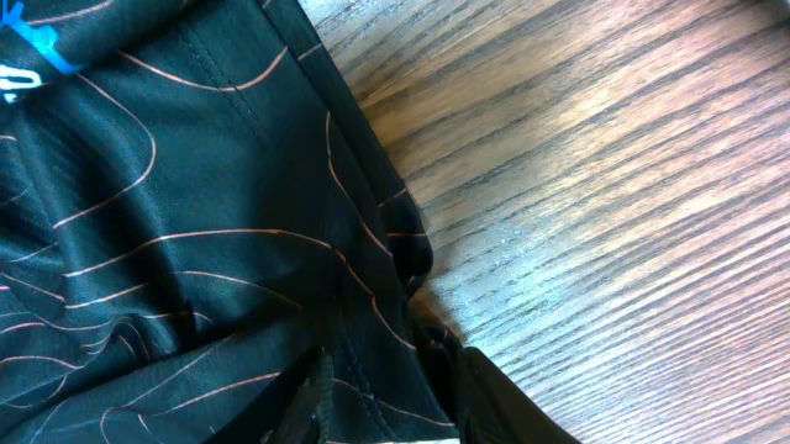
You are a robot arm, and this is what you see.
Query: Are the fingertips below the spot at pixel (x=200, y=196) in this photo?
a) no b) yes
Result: b
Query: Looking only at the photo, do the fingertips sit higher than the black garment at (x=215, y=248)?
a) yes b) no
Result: b
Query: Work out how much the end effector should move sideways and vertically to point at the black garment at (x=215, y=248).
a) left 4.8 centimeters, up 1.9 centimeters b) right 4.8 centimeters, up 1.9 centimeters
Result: a
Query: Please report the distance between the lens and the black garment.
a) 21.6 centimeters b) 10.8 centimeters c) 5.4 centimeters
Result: b
